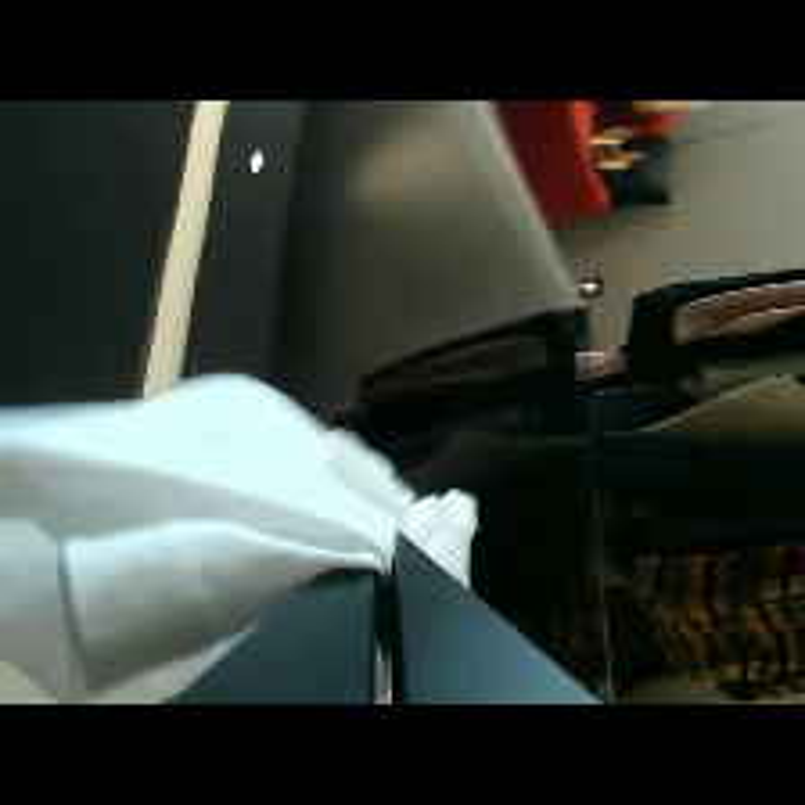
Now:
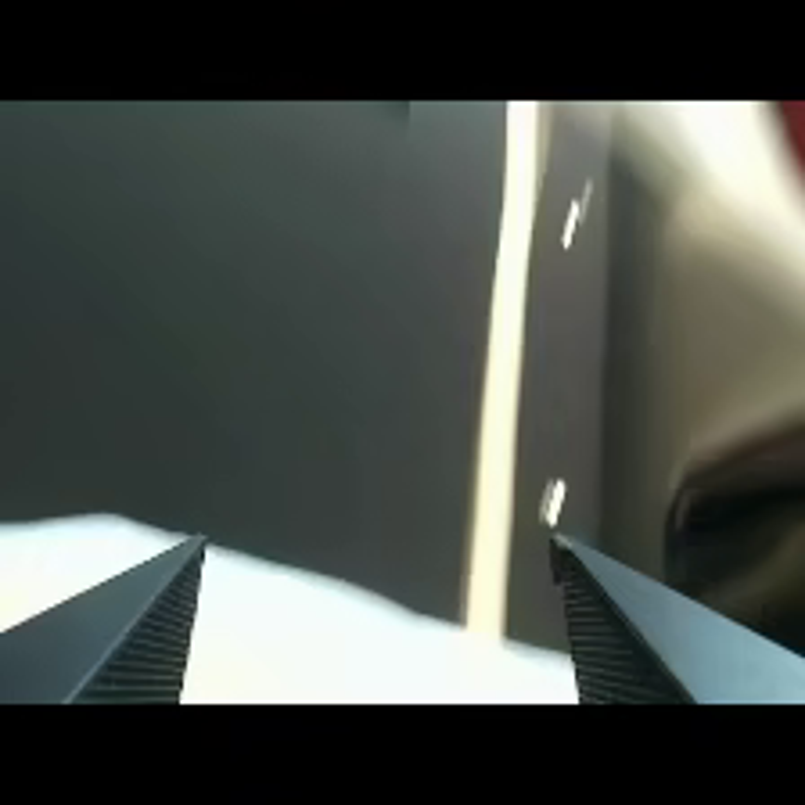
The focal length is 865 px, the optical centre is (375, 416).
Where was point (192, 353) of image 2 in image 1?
out of view
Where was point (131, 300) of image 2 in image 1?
out of view
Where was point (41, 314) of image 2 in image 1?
out of view
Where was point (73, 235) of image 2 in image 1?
out of view
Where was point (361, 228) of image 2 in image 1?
out of view
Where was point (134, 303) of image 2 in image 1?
out of view
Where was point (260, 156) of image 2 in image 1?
out of view
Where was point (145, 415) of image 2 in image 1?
out of view
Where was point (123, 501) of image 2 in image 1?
out of view
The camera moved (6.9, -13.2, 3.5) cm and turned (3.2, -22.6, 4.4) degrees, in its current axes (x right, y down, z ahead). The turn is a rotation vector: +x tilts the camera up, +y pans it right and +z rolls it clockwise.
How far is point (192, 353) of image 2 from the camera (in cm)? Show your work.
Same point in image 1: out of view, so can't triangulate
Estimated depth ~ 42.0 cm
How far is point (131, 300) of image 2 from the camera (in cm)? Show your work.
Same point in image 1: out of view, so can't triangulate
Estimated depth ~ 40.8 cm
